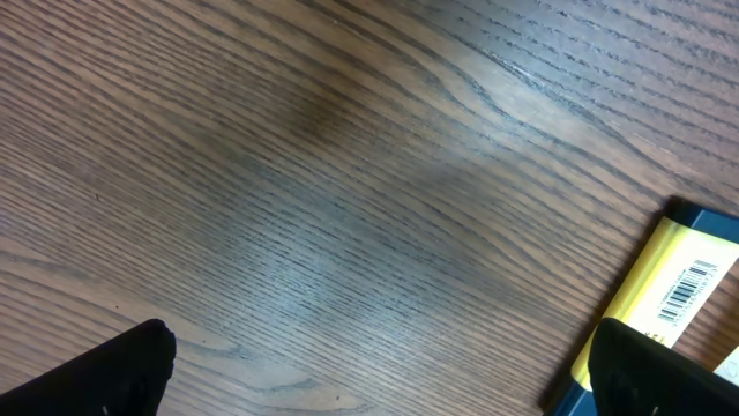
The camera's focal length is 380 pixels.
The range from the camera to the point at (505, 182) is 5.6 in.
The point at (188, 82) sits 5.5 in from the camera.
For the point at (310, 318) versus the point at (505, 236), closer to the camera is the point at (505, 236).
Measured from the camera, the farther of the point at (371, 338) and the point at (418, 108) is the point at (371, 338).
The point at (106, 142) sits 6.0 in from the camera.
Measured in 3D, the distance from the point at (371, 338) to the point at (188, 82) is 5.2 in.
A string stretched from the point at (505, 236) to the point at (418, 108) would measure 2.4 in.
